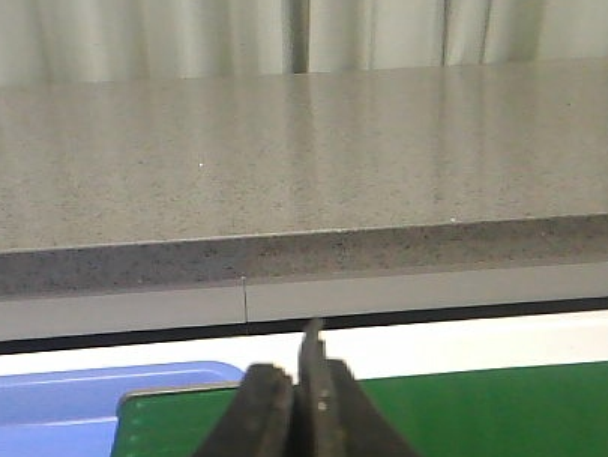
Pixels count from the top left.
the camera and the spot at 323,194 less than 1.6 meters apart? Write 1 for yes and 0 for no. 1
Tell me how far into the scene the spot at 362,233 sits, measured from the camera. About 0.606 meters
How far away does the spot at 389,51 sit from the point where this was shot? About 1.204 meters
depth check: the spot at 201,307 vs the spot at 273,74, which is farther The spot at 273,74
Which is closer to where the photo was taken from, the spot at 119,268 or the spot at 269,77? The spot at 119,268
What's the straight distance from the spot at 273,74 over to the spot at 389,51? About 0.192 meters
